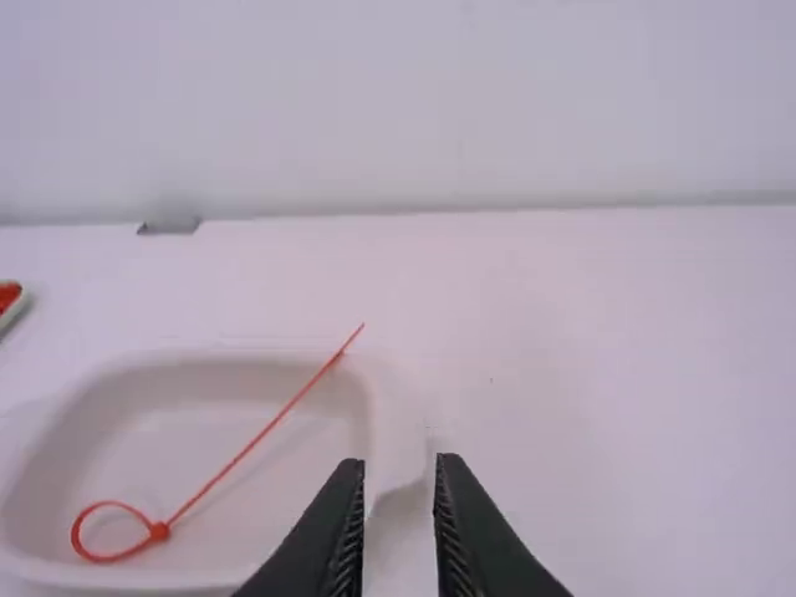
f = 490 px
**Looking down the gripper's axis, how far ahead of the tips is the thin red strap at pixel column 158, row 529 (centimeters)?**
Approximately 10.8 centimeters

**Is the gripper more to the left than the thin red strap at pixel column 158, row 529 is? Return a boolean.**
False

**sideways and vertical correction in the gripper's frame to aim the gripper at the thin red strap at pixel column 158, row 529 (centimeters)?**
12.9 centimeters to the left and 14.7 centimeters down

